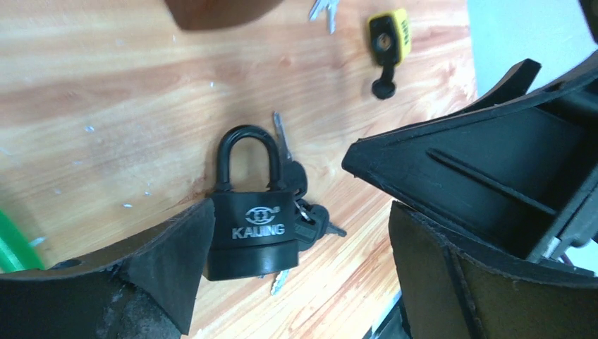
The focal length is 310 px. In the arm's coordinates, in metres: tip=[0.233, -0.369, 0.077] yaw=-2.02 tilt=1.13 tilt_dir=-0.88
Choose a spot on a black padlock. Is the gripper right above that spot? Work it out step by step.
Black padlock: at (254, 250)
Spot straight below the gripper: (259, 205)
Gap right in the picture ≈ -0.003 m
Gap up in the picture ≈ -0.025 m
Picture right, in the arm's axes = (cos(yaw), sin(yaw)) = (cos(-2.02), sin(-2.02)) = (-0.434, -0.901)
Picture up, in the arm's axes = (-sin(yaw), cos(yaw)) = (0.901, -0.434)
Move = gap right × picture right + gap up × picture up = -0.003 × (-0.434, -0.901) + (-0.025) × (0.901, -0.434) = (-0.021, 0.014) m
Goal = tip + move = (0.233, -0.369) + (-0.021, 0.014) = (0.212, -0.355) m
Length of the move = √((-0.021)² + 0.014²) = 0.025 m
Lined up (within 0.02 m)? 0.025 ≥ 0.02, so no
